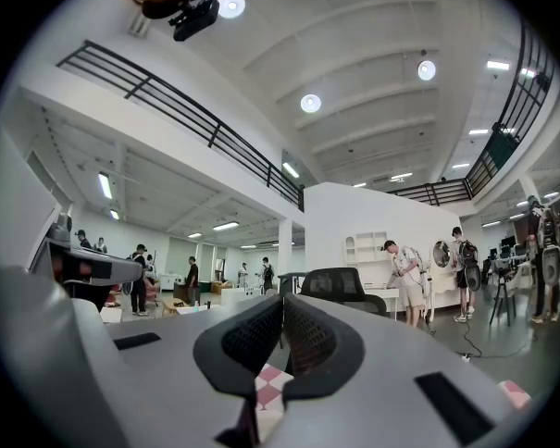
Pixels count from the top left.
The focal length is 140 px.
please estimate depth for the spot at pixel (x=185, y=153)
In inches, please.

Roughly 61.2 inches.

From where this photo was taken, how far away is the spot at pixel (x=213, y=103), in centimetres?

226.9 centimetres, roughly.

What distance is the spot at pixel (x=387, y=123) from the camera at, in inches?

The spot at pixel (x=387, y=123) sits about 152.8 inches away.

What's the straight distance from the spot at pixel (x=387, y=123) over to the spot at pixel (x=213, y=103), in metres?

It's about 5.957 metres.

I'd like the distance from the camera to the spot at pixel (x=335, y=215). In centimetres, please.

355.9 centimetres.

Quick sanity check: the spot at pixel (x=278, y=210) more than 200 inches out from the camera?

No.

